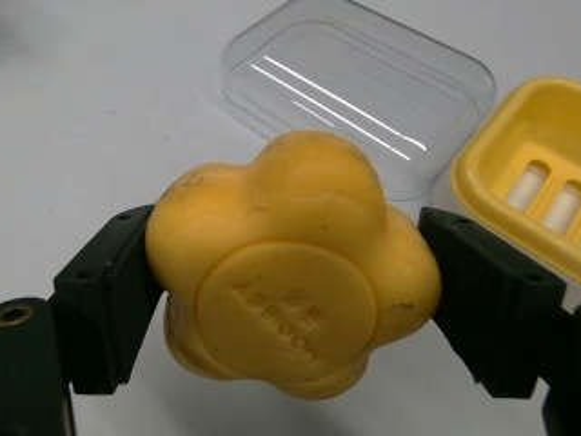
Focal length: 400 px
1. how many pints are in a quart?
two pints
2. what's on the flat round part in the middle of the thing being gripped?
it has raised or stamped lettering on it.
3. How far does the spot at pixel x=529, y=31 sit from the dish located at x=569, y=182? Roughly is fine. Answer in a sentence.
The distance from the dish located at x=569, y=182 to the spot at pixel x=529, y=31 is 0.13 m.
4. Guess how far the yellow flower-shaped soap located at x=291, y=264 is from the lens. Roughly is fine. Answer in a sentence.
Looking through the camera, the yellow flower-shaped soap located at x=291, y=264 is about 0.07 m away.
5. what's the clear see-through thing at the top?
a clear plastic lid or tray
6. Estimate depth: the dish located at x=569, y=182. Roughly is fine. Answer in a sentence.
From where the picture was taken, the dish located at x=569, y=182 is about 0.20 m away.
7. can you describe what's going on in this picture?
a gripper with dark jaws is holding a yellow-orange, flower-shaped object that looks like a bar of soap. behind it on a pale surface are a clear plastic piece and part of a yellow dish with slots in the bottom.
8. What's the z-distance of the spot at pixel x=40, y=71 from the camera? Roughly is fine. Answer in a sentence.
Measured from the camera, the spot at pixel x=40, y=71 is 0.22 m away.
